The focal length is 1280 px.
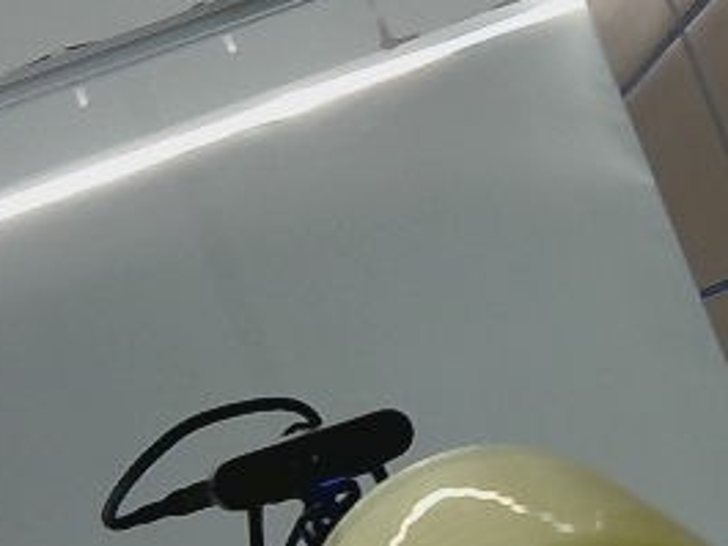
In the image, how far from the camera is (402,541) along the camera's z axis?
15.8cm

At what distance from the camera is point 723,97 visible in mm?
1151

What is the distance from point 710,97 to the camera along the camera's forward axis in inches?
46.73

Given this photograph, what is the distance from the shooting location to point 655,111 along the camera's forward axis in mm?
1344

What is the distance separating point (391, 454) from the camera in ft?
1.752

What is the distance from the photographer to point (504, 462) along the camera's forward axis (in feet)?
0.575

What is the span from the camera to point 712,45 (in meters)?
1.140

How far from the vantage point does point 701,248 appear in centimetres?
134.7
